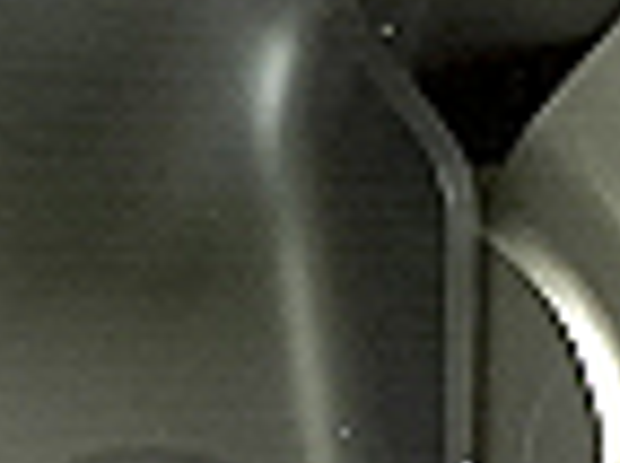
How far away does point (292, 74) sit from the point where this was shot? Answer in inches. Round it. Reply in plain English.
Around 9 inches.
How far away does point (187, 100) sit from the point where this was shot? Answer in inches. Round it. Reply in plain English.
Around 8 inches.
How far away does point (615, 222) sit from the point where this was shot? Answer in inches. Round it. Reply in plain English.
Around 8 inches.
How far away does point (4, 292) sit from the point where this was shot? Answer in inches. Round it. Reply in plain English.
Around 8 inches.
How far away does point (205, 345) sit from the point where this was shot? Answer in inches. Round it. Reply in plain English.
Around 9 inches.
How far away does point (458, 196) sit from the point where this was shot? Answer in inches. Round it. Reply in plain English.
Around 8 inches.
